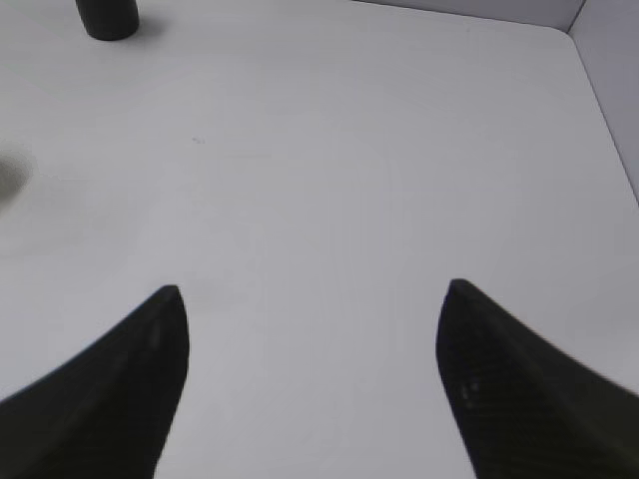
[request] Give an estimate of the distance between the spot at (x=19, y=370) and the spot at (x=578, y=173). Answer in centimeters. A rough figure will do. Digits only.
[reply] 47
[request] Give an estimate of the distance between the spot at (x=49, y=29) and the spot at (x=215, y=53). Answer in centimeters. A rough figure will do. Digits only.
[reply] 18
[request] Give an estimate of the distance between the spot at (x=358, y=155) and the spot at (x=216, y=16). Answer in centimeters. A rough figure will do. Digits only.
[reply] 26
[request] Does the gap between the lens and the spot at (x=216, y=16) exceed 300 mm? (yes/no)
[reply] yes
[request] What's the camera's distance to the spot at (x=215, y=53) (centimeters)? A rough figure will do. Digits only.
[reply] 53
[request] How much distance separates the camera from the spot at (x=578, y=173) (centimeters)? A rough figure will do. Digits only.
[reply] 46
